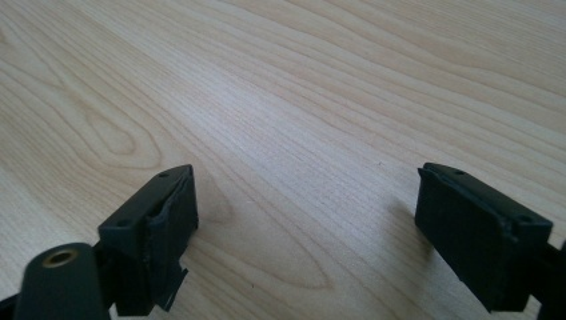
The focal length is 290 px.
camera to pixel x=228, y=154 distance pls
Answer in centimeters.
11.6 cm.

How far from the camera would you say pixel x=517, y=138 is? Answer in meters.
0.120 m.

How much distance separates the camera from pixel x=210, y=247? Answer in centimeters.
9.8 cm.

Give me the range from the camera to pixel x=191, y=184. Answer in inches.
3.3 in.

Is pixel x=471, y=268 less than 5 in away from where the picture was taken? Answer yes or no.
Yes.

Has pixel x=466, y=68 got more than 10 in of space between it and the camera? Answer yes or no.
No.

